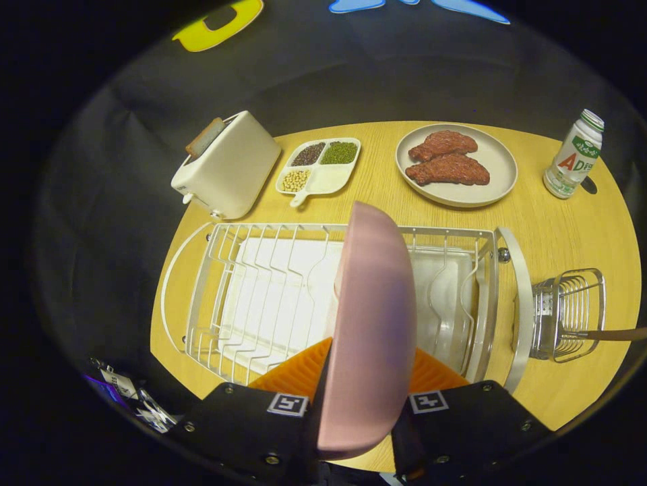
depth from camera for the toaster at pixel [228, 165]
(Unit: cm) The toaster at pixel [228, 165] sits about 36.2 centimeters away.
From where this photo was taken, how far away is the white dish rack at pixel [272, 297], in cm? Approximately 30.2 centimeters.
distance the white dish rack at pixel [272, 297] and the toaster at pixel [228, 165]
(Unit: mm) Approximately 277 millimeters.
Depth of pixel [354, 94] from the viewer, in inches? The camera is 15.6 inches from pixel [354, 94].
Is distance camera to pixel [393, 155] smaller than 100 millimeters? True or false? false
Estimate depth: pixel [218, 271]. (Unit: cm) I'd estimate 38.2 centimeters.
